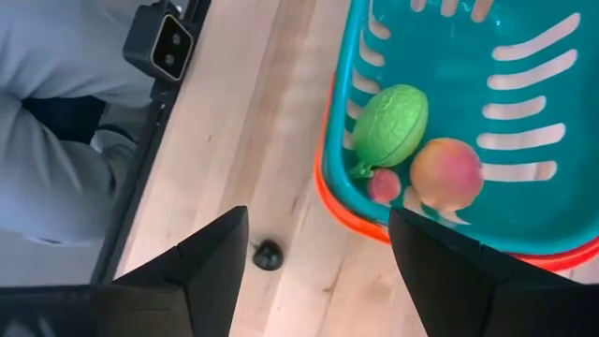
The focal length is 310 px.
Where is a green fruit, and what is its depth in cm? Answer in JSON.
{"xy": [389, 124], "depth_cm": 21.6}
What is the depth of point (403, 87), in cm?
22.5
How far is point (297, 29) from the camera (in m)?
0.278
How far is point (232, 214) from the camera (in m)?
0.095
